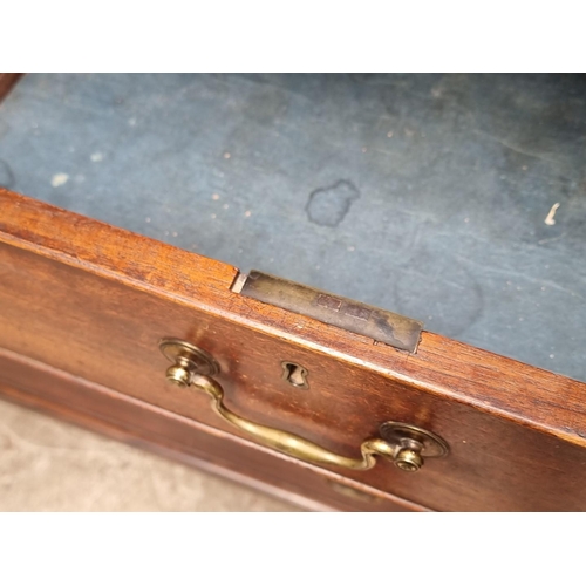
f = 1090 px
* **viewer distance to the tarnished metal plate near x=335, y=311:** 381 mm
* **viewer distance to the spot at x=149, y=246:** 389 mm
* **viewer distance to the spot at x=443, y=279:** 484 mm
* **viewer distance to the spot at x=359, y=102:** 547 mm
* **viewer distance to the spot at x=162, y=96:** 547 mm
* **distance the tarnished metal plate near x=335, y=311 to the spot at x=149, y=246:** 70 mm
